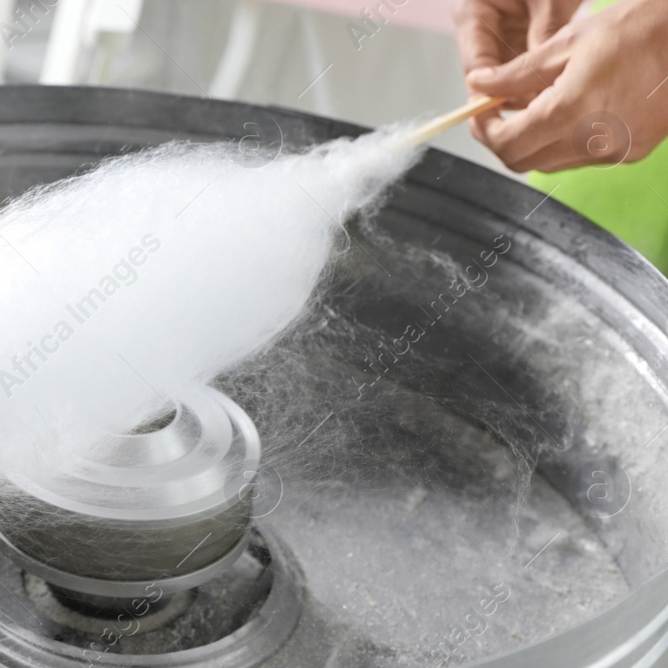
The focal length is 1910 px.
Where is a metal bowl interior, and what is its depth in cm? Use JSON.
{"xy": [364, 430], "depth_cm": 95.8}
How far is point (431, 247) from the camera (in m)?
1.002
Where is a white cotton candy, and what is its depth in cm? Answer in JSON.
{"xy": [95, 307], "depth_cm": 84.3}
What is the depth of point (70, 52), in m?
1.528
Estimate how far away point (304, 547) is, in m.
0.905
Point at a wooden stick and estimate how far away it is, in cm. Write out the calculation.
Pixel: (455, 118)
Edge pixels: (407, 140), (503, 96)
Size in the image = sqrt((503 - 407)^2 + (140 - 96)^2) = 106 px
Real size ≈ 5.2 cm
Depth = focal length * real size / size in the image = 1910 * 5.2 / 106 = 93.7 cm
